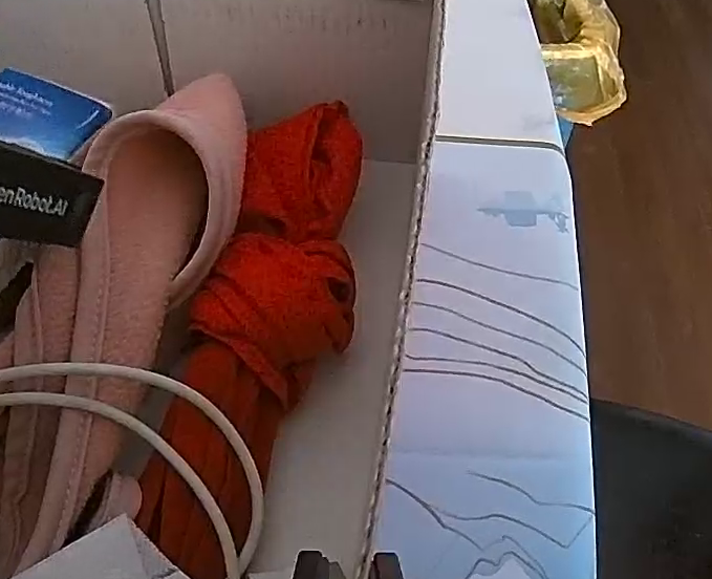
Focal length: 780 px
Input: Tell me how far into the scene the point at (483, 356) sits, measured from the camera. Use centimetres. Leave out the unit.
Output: 26.1
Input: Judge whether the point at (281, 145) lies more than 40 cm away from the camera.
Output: no
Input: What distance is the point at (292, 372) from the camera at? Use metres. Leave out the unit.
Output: 0.232
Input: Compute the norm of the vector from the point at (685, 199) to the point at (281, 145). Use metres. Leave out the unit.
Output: 1.192
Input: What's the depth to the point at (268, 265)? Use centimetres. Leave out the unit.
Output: 22.9
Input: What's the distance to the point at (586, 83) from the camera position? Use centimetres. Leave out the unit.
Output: 115.4
